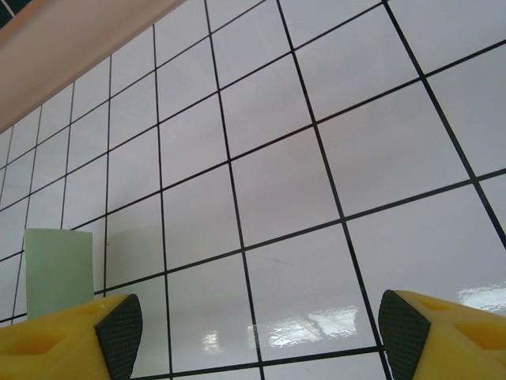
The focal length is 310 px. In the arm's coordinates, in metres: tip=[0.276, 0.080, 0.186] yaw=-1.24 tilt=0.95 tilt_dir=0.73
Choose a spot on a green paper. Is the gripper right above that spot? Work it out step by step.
Green paper: pixel (58, 255)
Going straight down, the gripper lands at: (369, 313)
Offset right in the picture ~ -0.294 m
Offset up in the picture ~ 0.062 m
Picture right, in the arm's axes = (cos(yaw), sin(yaw)) = (cos(-1.24), sin(-1.24)) = (0.325, -0.946)
Picture up, in the arm's axes = (-sin(yaw), cos(yaw)) = (0.946, 0.325)
Move = offset right * picture right + offset up * picture up = -0.294 * (0.325, -0.946) + 0.062 * (0.946, 0.325) = (-0.037, 0.298) m
Goal = tip + move = (0.276, 0.080) + (-0.037, 0.298) = (0.239, 0.378) m
Length of the move = sqrt((-0.037)**2 + 0.298**2) = 0.300 m
Lined up (within 0.02 m)? 0.300 >= 0.02, so no
